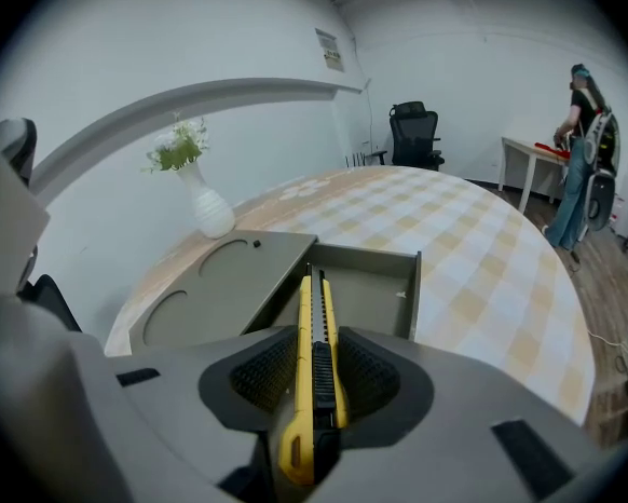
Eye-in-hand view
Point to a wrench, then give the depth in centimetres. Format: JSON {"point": null, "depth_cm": null}
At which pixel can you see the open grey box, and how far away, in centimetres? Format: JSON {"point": [376, 293], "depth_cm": 15}
